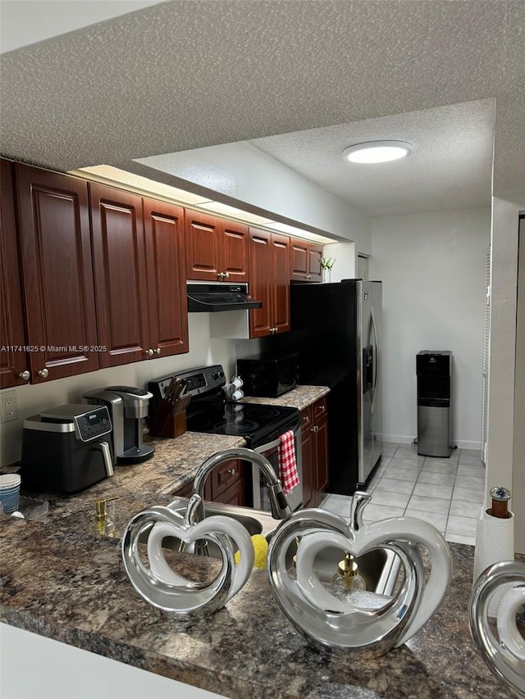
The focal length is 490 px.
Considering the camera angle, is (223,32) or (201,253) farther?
(201,253)

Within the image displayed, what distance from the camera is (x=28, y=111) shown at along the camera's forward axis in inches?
48.5

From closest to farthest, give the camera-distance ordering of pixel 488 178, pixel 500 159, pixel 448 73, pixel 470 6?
pixel 470 6, pixel 448 73, pixel 500 159, pixel 488 178

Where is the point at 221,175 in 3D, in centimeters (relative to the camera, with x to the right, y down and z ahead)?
(-21, -87, 245)

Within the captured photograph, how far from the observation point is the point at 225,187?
248 centimetres

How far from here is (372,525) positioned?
0.68 meters

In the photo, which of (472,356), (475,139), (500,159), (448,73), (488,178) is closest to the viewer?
(448,73)

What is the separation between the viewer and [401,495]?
13.6 ft

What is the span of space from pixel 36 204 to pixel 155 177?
50 cm

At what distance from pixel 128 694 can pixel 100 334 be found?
58.6 inches

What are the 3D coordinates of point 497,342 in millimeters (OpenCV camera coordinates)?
(1099, -31, 2287)

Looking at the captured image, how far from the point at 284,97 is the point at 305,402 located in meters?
2.65

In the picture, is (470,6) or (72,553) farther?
(72,553)

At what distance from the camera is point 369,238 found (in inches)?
214

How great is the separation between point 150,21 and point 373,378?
3.95 meters

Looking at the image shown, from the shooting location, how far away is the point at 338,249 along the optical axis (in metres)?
4.89

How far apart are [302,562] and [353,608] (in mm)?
109

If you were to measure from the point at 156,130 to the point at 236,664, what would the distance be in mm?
1297

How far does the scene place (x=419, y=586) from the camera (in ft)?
2.21

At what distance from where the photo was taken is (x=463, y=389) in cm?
521

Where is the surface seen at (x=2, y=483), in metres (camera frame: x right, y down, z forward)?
(-0.90, 0.46, 1.69)

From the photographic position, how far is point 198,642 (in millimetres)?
769

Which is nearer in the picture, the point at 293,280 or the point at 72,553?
the point at 72,553
